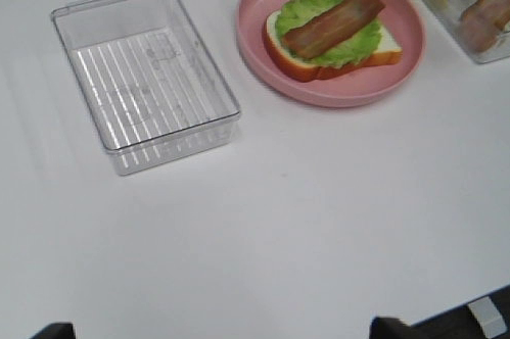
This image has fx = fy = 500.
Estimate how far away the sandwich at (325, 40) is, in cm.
54.5
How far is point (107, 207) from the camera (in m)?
0.47
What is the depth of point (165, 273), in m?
0.44
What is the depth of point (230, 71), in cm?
55.4
